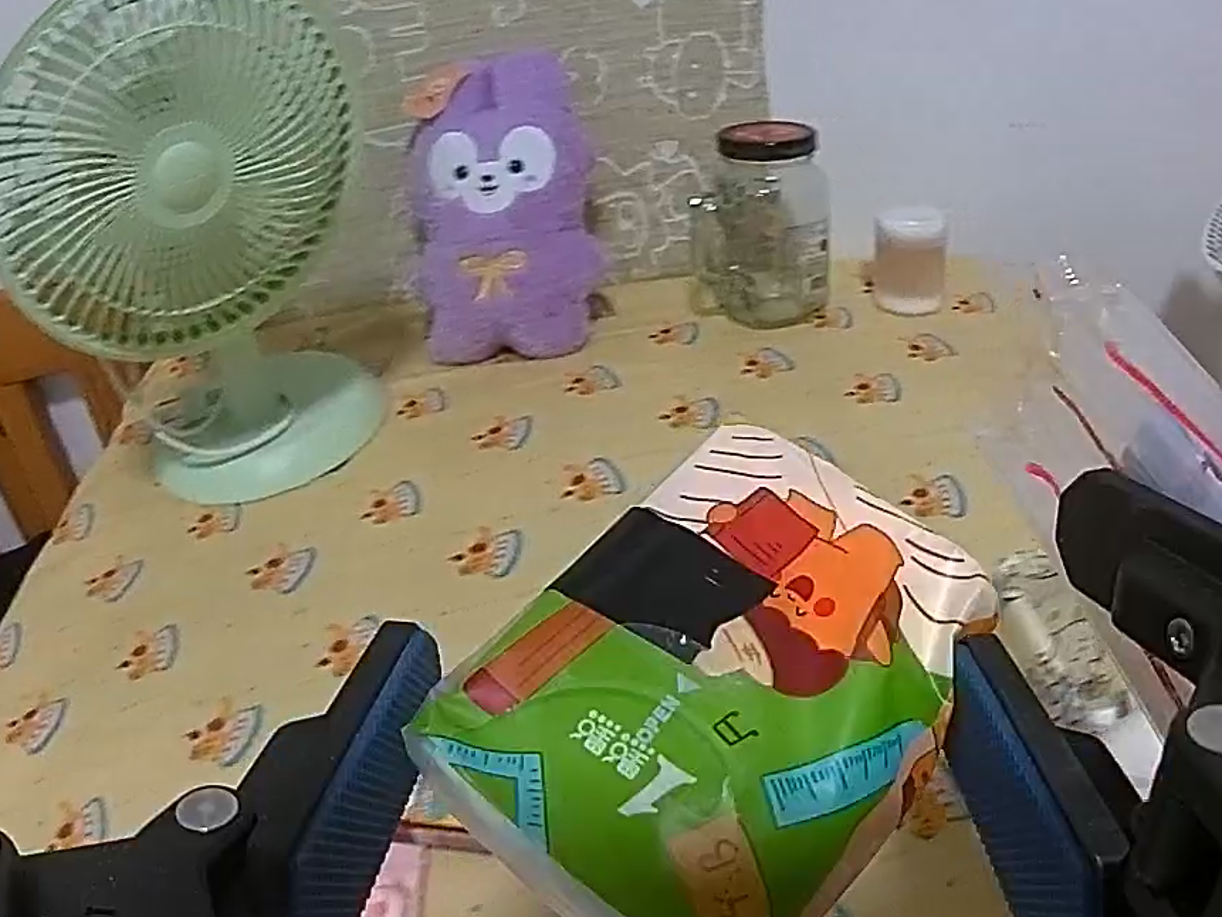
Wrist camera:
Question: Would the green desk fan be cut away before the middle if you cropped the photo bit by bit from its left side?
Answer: Yes

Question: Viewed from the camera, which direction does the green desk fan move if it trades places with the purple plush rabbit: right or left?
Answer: Right

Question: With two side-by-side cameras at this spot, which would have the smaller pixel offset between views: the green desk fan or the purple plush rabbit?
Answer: The purple plush rabbit

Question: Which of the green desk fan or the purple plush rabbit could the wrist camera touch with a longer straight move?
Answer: The purple plush rabbit

